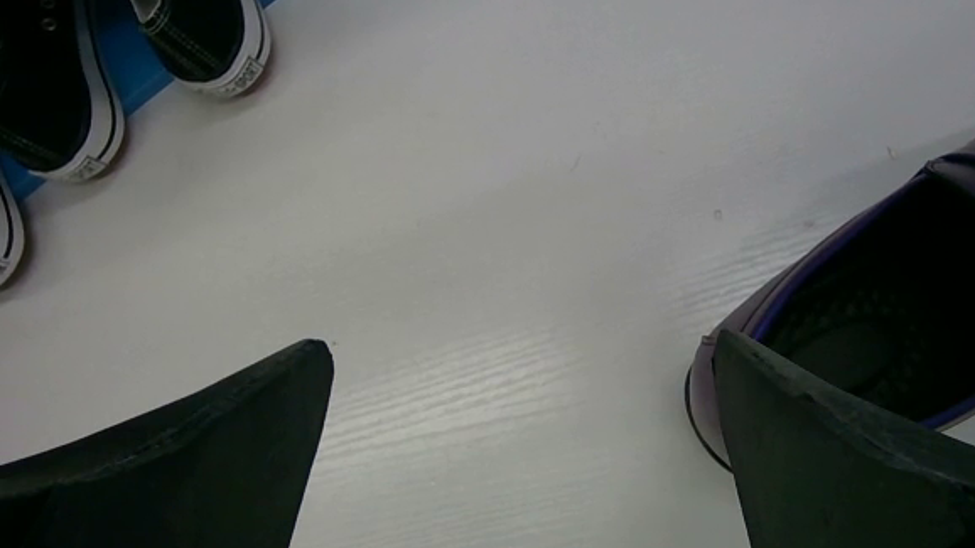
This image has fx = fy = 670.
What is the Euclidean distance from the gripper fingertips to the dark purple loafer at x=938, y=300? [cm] 23.0 cm
